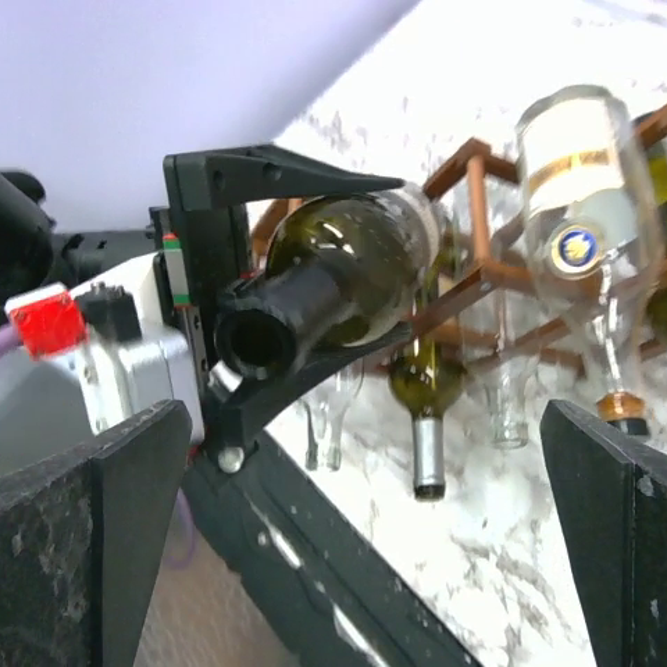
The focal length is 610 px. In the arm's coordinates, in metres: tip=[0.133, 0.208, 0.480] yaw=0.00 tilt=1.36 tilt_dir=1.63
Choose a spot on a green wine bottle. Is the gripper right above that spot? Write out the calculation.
Green wine bottle: at (343, 250)
Going straight down, the gripper lands at: (525, 587)
Gap right in the image ~ -0.034 m
Gap up in the image ~ 0.105 m
Image right, in the arm's axes = (cos(yaw), sin(yaw)) = (cos(0.00), sin(0.00)) = (1.000, 0.000)
Image up, in the arm's axes = (-sin(yaw), cos(yaw)) = (0.000, 1.000)
Move = gap right * image right + gap up * image up = -0.034 * (1.000, 0.000) + 0.105 * (0.000, 1.000) = (-0.034, 0.105) m
New position = tip + move = (0.133, 0.208) + (-0.034, 0.105) = (0.099, 0.313) m
Distance to move = sqrt((-0.034)**2 + 0.105**2) = 0.110 m
Lined up (within 0.02 m)? 0.110 >= 0.02, so no
